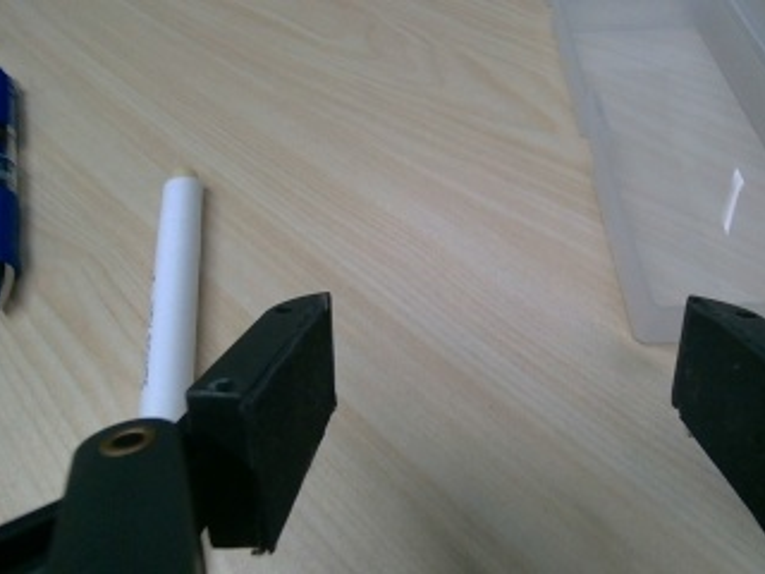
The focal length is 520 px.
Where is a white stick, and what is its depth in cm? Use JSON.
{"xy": [178, 245], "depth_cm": 16.6}
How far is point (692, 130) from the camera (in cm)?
20.3
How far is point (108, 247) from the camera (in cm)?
18.0
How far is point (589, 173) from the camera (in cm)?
19.2
